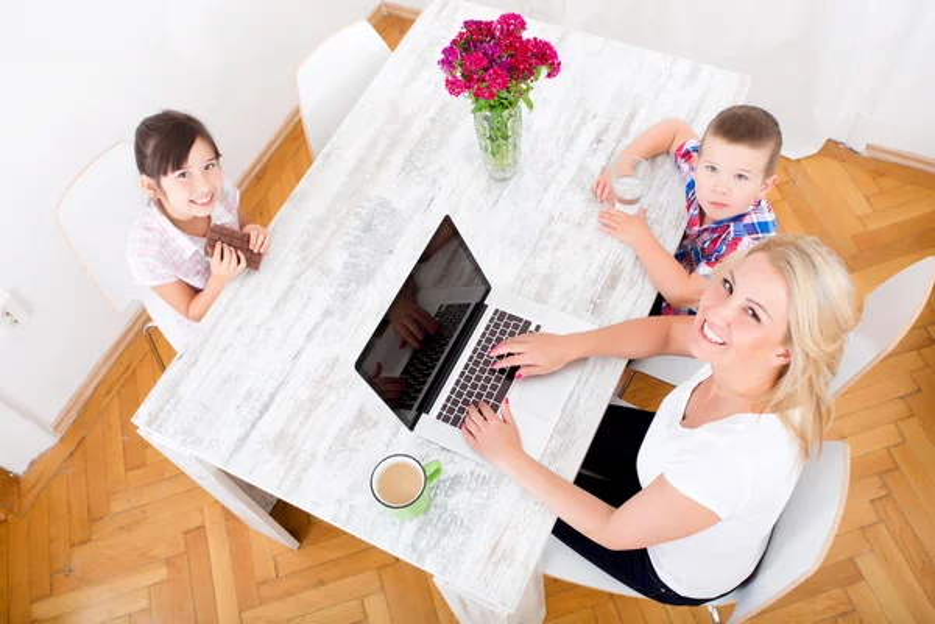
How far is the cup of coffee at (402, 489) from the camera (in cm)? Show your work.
Endpoints: (370, 476), (440, 476)
Real span ~ 13.4 cm
Span in pixels = 440 - 370 = 70 px
Focal length ~ 740 px
Distance from the camera = focal length * real span / span in pixels = 740 * 13.4 / 70 = 141.7 cm
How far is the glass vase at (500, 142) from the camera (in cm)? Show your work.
Endpoints: (498, 110), (498, 180)
Real span ~ 15.9 cm
Span in pixels = 180 - 110 = 70 px
Distance from the camera = focal length * real span / span in pixels = 740 * 15.9 / 70 = 168.1 cm
